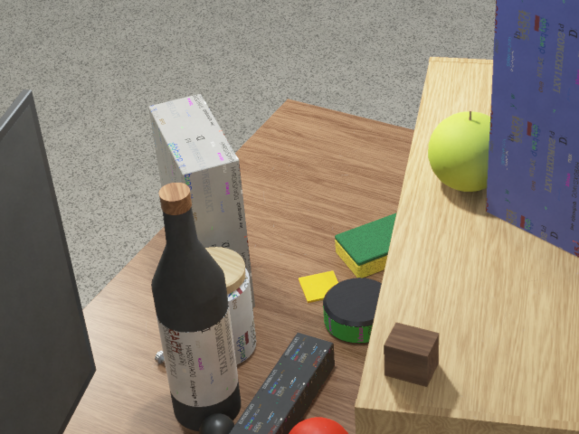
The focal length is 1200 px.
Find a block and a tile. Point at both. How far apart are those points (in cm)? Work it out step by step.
Block: at (411, 353), depth ~ 88.9 cm
Tile: at (317, 285), depth ~ 148.2 cm
Offset across the image ~ 5.9 cm
Depth offset = 148.2 - 88.9 = 59.3 cm
Distance = sqrt(offset across the image**2 + depth offset**2) = sqrt(5.9**2 + 59.3**2) = 59.6 cm
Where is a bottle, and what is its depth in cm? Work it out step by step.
Location: (194, 318)
Edge pixels: (156, 311), (227, 299)
Size in pixels = sqrt((227 - 156)**2 + (311 - 299)**2) = 72 px
Physical size ~ 7.4 cm
Depth = focal length * physical size / size in pixels = 1200 * 7.4 / 72 = 123.3 cm
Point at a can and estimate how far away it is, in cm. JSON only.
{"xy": [351, 309], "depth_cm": 139.6}
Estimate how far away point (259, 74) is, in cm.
340.2
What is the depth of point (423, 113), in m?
1.20
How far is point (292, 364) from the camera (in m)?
1.33
